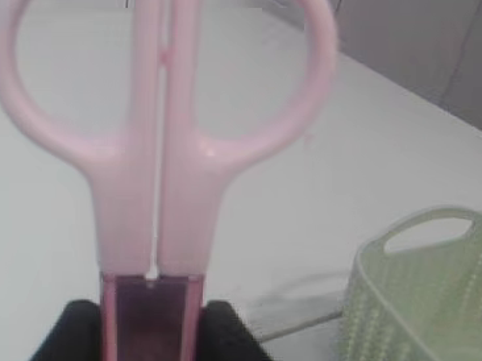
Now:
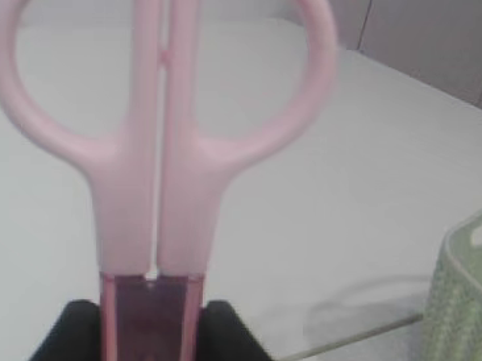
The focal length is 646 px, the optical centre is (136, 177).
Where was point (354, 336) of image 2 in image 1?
[290, 327]
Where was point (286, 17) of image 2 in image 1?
[261, 8]
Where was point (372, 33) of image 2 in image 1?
[344, 23]
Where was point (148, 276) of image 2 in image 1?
moved
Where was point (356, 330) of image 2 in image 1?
[291, 321]
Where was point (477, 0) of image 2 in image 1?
out of view
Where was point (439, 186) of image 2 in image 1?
[384, 184]
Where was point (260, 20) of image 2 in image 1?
[235, 11]
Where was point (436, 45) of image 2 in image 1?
[407, 34]
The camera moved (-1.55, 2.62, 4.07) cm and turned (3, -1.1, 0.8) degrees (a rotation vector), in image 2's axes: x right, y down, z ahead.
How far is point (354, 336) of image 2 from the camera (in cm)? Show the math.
In image 1: (290, 327)
Lens distortion: small
Without the rotation = (290, 327) rotated by (-3, 1.1, -0.8) degrees = (308, 362)
Parallax in x = 308 - 354 = -46 px
Pixels from centre = 308 - 136 = 172 px
Depth = (focal length * move right - pixels from centre * move ahead) / parallax = (646 * (-1.55) - 172 * 4.07) / (-46) = (-1001.3 - 700.04) / (-46) = -1701.34 / (-46) = 37.0 cm
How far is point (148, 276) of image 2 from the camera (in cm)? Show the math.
In image 1: it moved, so can't triangulate
Depth by eye ~ 10.4 cm
